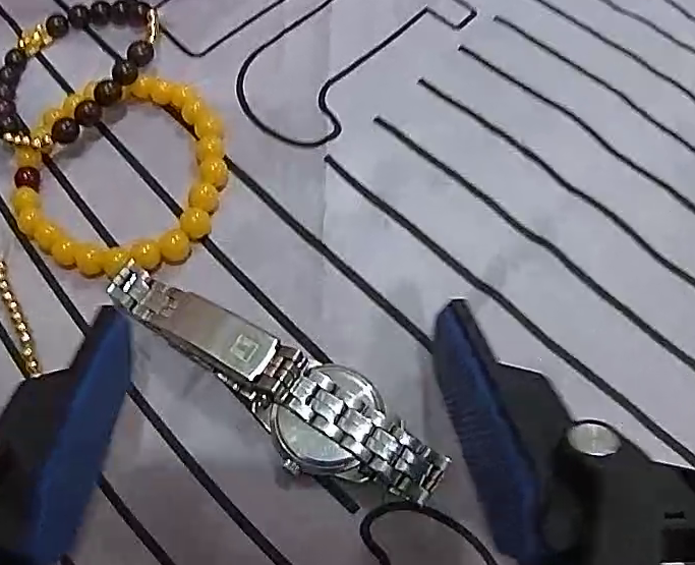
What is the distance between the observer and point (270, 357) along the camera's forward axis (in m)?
0.128

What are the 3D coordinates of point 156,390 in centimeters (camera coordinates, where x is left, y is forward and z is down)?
(4.2, 13.7, 2.5)

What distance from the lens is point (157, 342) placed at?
5.57 inches

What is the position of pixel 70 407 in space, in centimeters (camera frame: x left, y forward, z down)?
(4.0, 8.6, 2.0)

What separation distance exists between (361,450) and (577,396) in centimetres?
4.9

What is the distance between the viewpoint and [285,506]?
0.126 meters

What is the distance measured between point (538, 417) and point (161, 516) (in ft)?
0.264

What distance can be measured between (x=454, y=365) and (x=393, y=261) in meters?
0.041

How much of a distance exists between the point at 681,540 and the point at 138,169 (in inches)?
5.88

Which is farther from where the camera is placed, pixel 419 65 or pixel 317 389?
pixel 419 65

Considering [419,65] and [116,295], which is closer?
[116,295]

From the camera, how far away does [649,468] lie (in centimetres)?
7.6

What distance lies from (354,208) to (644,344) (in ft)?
0.258

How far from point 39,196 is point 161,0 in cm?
8.2

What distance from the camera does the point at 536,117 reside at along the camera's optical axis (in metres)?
0.165

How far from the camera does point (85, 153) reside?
0.164 meters

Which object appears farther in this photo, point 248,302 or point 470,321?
point 248,302

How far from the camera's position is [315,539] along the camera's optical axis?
0.123 m

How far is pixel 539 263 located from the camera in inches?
5.80

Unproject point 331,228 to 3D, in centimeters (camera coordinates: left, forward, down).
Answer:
(0.4, 15.3, -1.3)

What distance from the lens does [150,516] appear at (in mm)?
124

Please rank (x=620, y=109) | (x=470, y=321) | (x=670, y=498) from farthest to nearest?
(x=620, y=109) → (x=470, y=321) → (x=670, y=498)

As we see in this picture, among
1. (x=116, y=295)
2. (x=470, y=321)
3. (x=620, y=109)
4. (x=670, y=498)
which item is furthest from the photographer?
(x=620, y=109)
